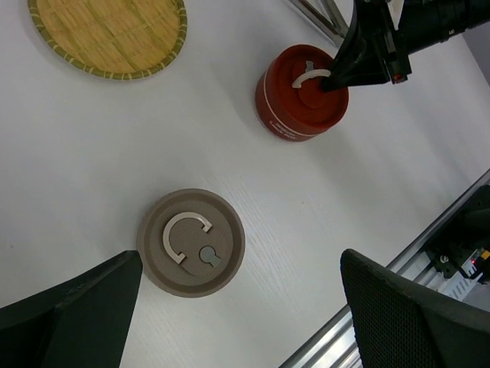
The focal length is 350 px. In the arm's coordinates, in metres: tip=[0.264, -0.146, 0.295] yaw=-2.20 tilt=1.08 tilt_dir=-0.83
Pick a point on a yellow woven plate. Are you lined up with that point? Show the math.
Yellow woven plate: pixel (113, 39)
Spot straight below the gripper: (166, 269)
Gap right in the picture ≈ -0.069 m
Gap up in the picture ≈ 0.274 m
Picture right, in the arm's axes = (cos(yaw), sin(yaw)) = (cos(-2.20), sin(-2.20)) = (-0.589, -0.808)
Picture up, in the arm's axes = (-sin(yaw), cos(yaw)) = (0.808, -0.589)
Move = gap right * picture right + gap up * picture up = -0.069 * (-0.589, -0.808) + 0.274 * (0.808, -0.589) = (0.262, -0.106) m
New position = tip + move = (0.264, -0.146) + (0.262, -0.106) = (0.526, -0.252) m
Length of the move = sqrt(0.262^2 + (-0.106)^2) = 0.283 m
Lined up (within 0.02 m)? 0.283 >= 0.02, so no
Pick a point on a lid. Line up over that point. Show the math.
Lid: pixel (190, 242)
Spot straight below the gripper: (166, 269)
Gap right in the picture ≈ 0.024 m
Gap up in the picture ≈ 0.028 m
Picture right, in the arm's axes = (cos(yaw), sin(yaw)) = (cos(-2.20), sin(-2.20)) = (-0.589, -0.808)
Picture up, in the arm's axes = (-sin(yaw), cos(yaw)) = (0.808, -0.589)
Move = gap right * picture right + gap up * picture up = 0.024 * (-0.589, -0.808) + 0.028 * (0.808, -0.589) = (0.008, -0.036) m
New position = tip + move = (0.264, -0.146) + (0.008, -0.036) = (0.272, -0.182) m
Length of the move = sqrt(0.008^2 + (-0.036)^2) = 0.037 m
Lined up before moving (within 0.02 m)? 0.037 >= 0.02, so no
